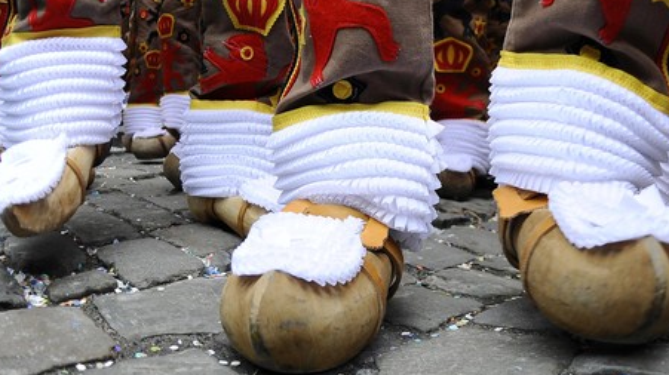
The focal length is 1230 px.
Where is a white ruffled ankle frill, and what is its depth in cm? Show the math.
Pixel: (349, 178)
Edge pixels: (239, 274), (427, 113)
Span in the image = √((427 − 239)² + (274 − 113)²) = 248 px
True span ≈ 20.2 cm
Depth = focal length × true span / span in the image = 1230 × 20.2 / 248 = 100.2 cm
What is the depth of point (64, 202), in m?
1.19
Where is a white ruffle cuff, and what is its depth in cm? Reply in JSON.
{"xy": [583, 153], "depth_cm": 96.6}
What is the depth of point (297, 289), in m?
0.90
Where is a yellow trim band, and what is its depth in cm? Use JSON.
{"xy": [592, 70], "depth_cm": 98.6}
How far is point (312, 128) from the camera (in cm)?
101.2
